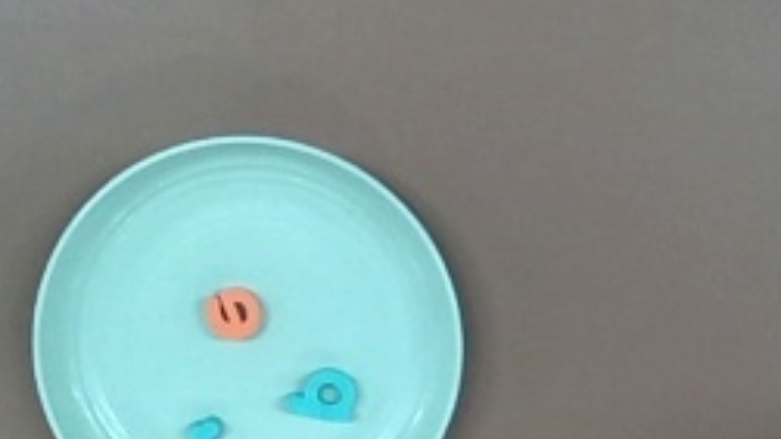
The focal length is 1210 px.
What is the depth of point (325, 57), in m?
0.561
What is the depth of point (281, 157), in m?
0.551
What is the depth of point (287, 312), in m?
0.577
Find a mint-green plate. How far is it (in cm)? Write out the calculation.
Location: (278, 216)
Edges: (35, 345), (462, 345)
Size in the image = 462 − 35 = 427 px
True size ≈ 19.8 cm
Distance from the camera = focal length × true size ÷ size in the image = 1210 × 19.8 ÷ 427 = 56.1 cm
